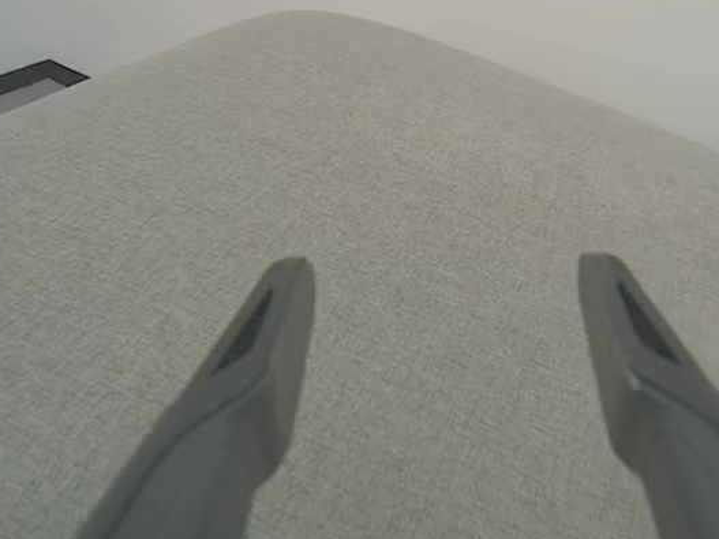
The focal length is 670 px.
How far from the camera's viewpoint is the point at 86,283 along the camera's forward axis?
0.875ft

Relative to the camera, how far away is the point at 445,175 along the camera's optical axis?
13.60 inches

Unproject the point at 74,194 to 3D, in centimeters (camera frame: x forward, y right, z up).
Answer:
(30.6, -12.1, 3.3)

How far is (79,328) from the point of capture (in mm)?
252

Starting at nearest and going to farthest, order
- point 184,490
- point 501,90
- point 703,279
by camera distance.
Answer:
point 184,490 → point 703,279 → point 501,90

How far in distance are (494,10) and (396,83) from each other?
1.140 ft

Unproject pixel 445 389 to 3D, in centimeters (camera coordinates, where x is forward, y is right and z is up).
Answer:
(24.7, 3.1, -4.3)

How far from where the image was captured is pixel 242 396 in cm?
8.8

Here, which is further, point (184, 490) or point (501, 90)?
point (501, 90)

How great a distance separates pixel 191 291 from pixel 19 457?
0.076 meters

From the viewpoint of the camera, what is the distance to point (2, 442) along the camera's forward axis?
0.222m

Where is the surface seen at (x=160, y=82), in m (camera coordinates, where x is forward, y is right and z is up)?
(0.402, -0.116, 0.110)

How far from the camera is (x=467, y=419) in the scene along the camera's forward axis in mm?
240

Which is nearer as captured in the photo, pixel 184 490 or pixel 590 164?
pixel 184 490

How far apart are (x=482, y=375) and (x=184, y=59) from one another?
0.975 ft

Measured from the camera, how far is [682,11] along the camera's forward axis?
618 mm

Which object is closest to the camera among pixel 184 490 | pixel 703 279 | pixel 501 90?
pixel 184 490

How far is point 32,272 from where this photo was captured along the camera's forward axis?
0.269 metres

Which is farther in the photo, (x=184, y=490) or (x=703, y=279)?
(x=703, y=279)

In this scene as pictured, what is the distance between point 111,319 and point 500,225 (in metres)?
0.170

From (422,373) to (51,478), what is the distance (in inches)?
4.64

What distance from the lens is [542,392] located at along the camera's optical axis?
0.251 m
